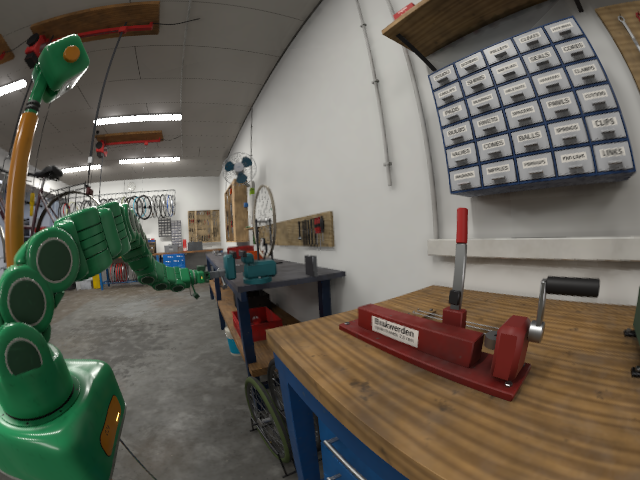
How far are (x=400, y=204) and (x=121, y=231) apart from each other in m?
0.98

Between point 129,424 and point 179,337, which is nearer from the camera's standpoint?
point 129,424

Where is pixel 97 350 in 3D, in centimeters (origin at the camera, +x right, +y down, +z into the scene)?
(-243.5, 120.9, 168.5)

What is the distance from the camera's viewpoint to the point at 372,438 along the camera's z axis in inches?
8.38

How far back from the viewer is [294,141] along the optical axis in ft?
6.29

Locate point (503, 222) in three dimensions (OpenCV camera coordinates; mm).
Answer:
(574, -55, 614)

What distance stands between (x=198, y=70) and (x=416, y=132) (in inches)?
103.48

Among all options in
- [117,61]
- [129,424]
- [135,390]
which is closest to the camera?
[129,424]

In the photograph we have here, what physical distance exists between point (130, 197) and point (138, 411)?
20.418 ft

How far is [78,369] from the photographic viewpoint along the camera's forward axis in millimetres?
262

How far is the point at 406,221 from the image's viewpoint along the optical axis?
3.228 feet

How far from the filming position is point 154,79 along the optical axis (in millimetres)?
1988

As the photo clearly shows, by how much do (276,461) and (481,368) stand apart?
116.8 cm

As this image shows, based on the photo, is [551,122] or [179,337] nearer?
[551,122]

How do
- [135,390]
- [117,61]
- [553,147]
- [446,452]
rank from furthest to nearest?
1. [117,61]
2. [135,390]
3. [553,147]
4. [446,452]

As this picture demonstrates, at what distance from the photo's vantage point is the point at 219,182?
6845mm

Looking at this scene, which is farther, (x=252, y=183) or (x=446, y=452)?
(x=252, y=183)

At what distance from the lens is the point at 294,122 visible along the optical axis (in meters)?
1.90

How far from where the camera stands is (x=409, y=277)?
985mm

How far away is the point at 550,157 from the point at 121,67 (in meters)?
3.41

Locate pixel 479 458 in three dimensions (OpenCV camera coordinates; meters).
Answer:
(0.153, 0.210, 0.130)

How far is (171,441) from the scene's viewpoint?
0.86 m

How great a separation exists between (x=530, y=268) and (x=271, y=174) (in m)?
2.36
